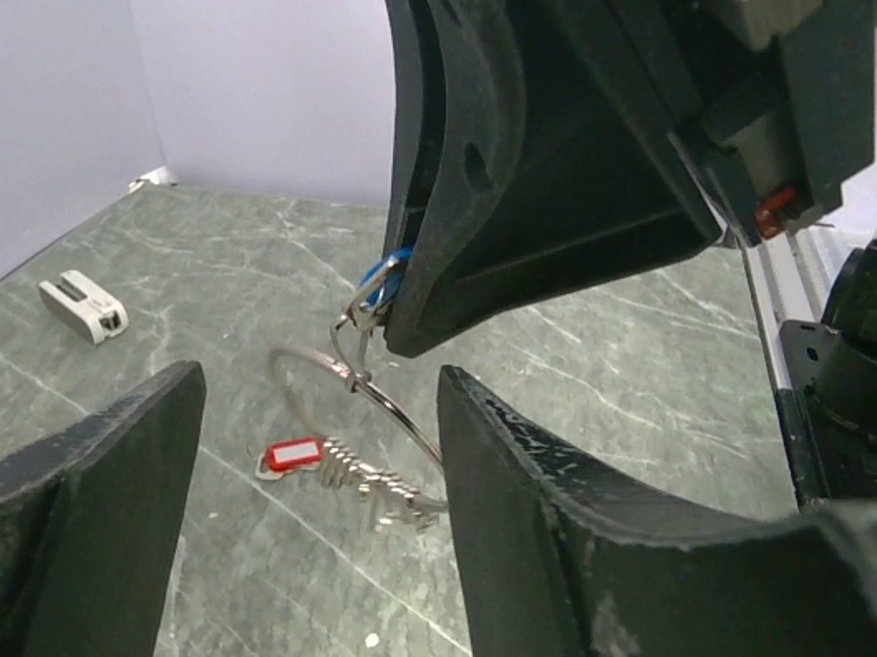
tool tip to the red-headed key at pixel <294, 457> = 31.3 cm
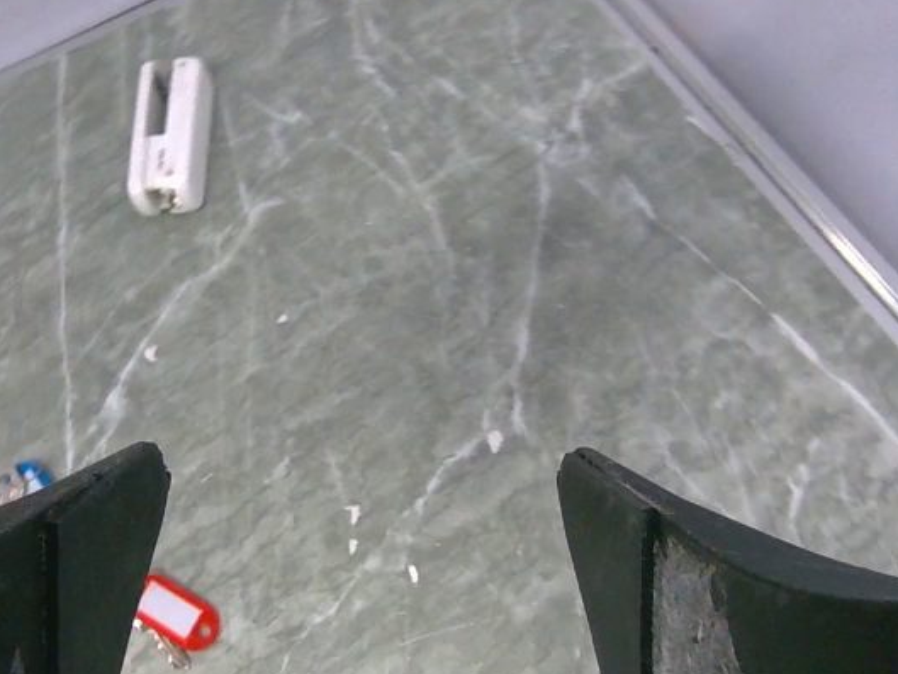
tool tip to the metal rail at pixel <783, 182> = 33.2 cm
